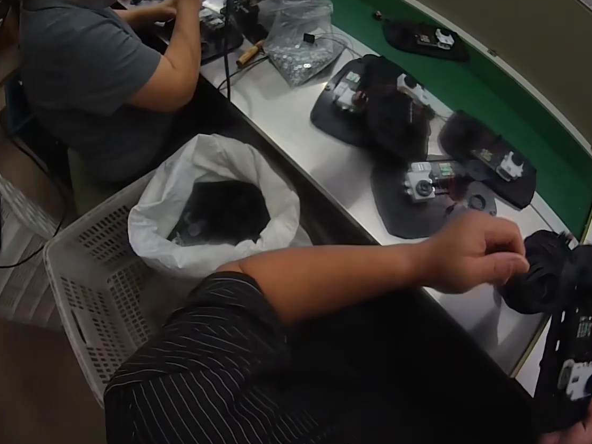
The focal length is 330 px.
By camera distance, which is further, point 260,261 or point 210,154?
point 210,154

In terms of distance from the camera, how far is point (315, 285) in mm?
337

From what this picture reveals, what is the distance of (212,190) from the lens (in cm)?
67.0

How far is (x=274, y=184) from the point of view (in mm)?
604

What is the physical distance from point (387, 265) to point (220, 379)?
7.55 inches

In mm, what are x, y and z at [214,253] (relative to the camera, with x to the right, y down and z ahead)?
(-132, 51, 520)

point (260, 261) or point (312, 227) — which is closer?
point (260, 261)

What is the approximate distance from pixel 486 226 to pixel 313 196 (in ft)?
1.470

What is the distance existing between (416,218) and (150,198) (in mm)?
485

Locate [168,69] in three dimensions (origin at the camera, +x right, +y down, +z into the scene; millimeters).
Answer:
(-241, -282, 531)

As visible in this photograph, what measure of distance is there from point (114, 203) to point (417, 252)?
650 mm

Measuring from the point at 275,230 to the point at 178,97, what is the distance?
322mm

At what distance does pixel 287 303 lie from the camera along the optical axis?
34.0cm

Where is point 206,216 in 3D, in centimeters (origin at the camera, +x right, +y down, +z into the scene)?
(-18.5, -1.2, 66.2)

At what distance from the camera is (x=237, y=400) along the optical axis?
0.187m

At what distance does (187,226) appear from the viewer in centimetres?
66.0

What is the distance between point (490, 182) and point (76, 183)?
1.008 metres

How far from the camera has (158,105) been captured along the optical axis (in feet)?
1.857

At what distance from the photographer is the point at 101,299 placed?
79.6 centimetres

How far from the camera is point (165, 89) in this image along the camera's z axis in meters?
0.549
